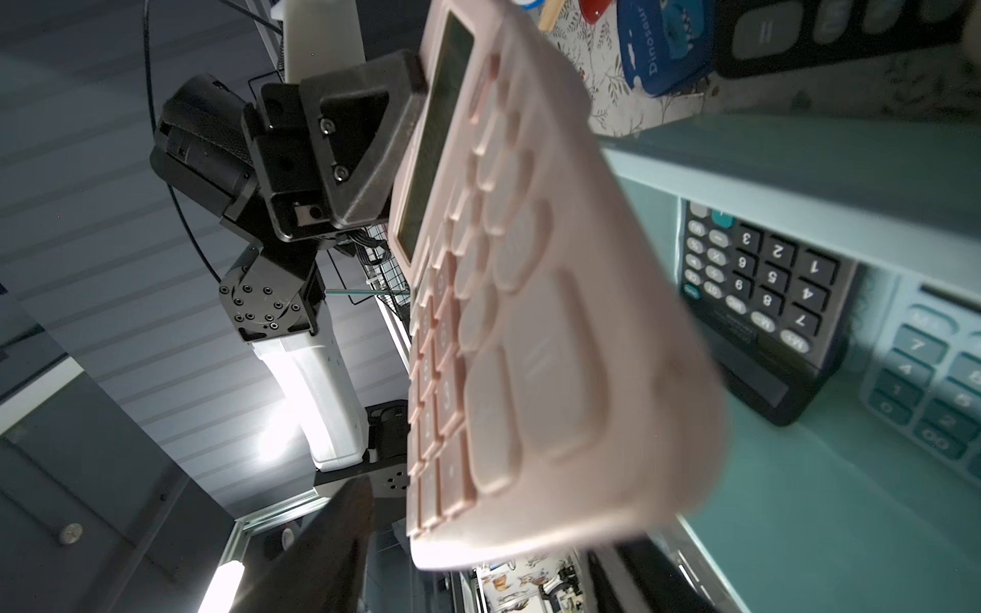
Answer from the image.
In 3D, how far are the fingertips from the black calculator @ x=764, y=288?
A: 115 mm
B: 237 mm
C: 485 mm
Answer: B: 237 mm
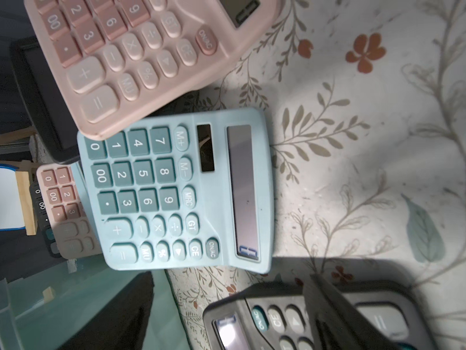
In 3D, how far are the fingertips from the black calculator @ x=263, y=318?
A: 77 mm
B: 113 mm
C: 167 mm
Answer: A: 77 mm
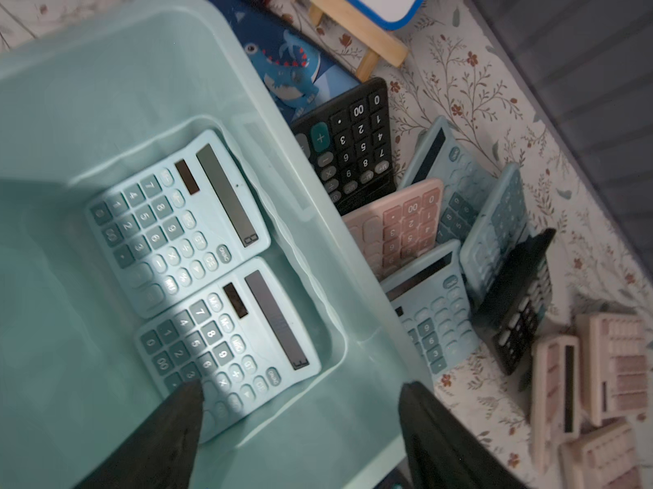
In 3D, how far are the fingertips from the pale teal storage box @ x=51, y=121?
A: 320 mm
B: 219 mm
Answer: B: 219 mm
